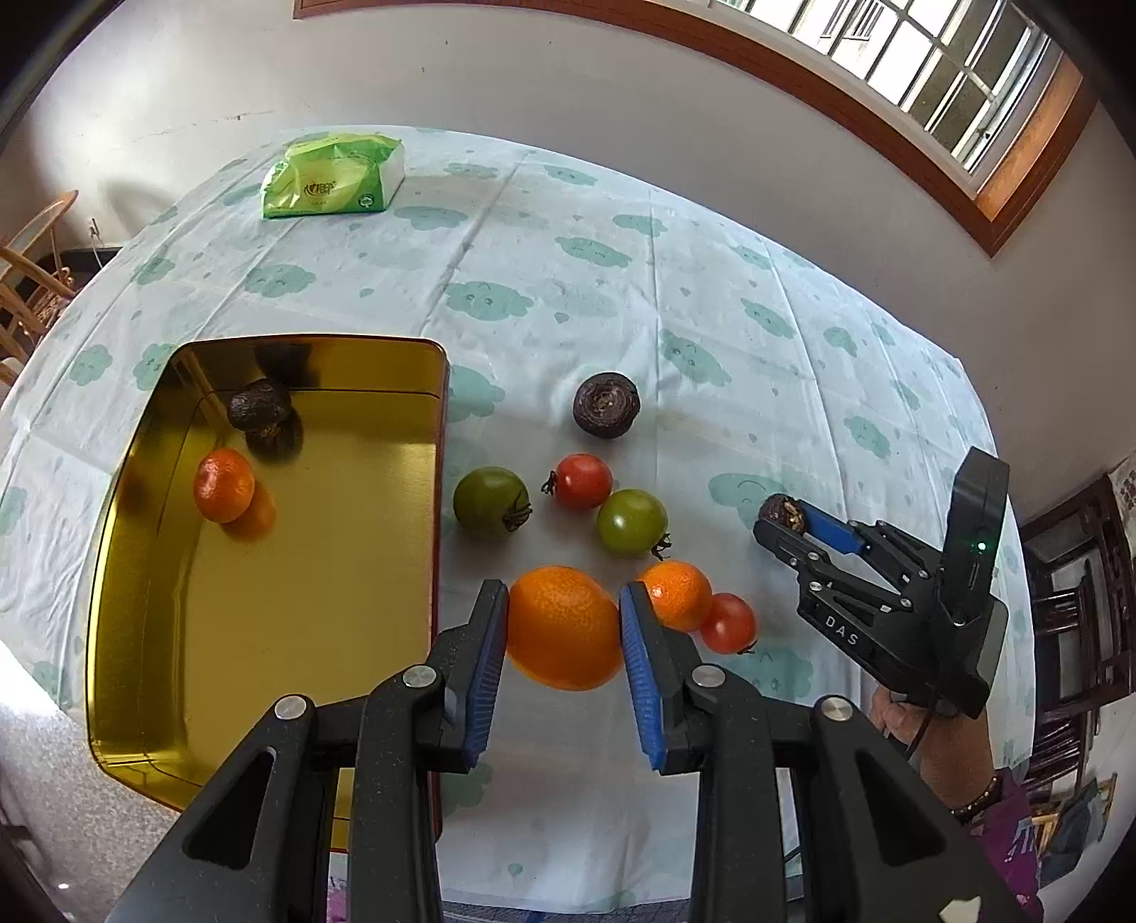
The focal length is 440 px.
Q1. Let's figure out how wide the green tomato at (490, 498) is. Report lengths in metres. Number only.
A1. 0.036

Q2. What's the length of the vector from the green tomato at (490, 498) to the orange at (561, 616)? Report lengths in metres. Number only.
A2. 0.099

Q3. If you measured from the camera, would the green tomato at (490, 498) or the orange at (561, 616) be closer?
A3. orange

